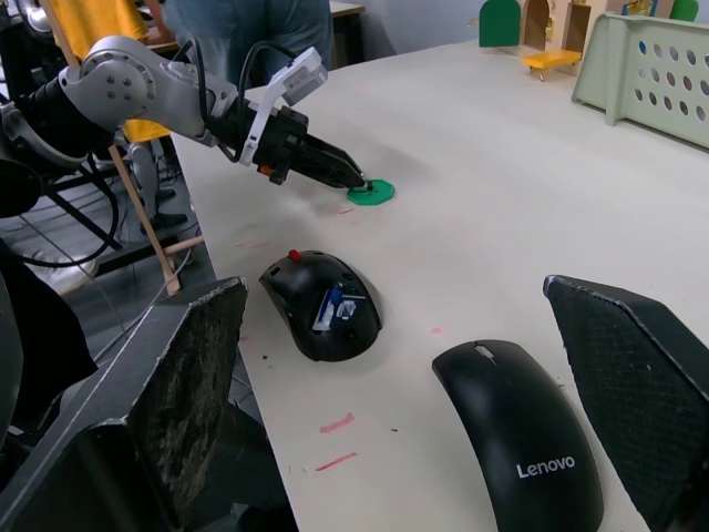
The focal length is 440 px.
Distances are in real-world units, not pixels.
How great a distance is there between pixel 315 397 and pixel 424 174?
279 millimetres

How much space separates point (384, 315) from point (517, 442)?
0.422 feet

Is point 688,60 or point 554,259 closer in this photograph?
point 554,259

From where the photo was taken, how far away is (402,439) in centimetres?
23.0

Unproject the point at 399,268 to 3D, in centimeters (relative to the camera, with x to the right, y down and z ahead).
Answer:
(3.6, 0.3, 34.1)

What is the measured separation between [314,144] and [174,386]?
369 millimetres

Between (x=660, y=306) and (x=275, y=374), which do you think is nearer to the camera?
(x=660, y=306)

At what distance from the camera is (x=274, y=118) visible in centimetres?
38.3

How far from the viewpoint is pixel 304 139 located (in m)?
0.40

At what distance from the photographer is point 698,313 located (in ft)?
0.88

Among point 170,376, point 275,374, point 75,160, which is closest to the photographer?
point 170,376

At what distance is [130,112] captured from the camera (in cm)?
36.3

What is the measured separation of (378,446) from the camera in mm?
229

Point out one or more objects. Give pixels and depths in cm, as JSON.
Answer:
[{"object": "mouse cover", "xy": [521, 437], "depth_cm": 19.9}, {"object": "battery", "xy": [329, 308], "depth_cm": 28.7}]

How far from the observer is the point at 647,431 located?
0.225ft

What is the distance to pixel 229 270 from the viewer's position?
36.8 cm

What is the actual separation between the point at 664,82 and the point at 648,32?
0.175ft

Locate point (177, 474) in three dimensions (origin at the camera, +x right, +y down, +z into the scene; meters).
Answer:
(-0.027, 0.032, 0.066)
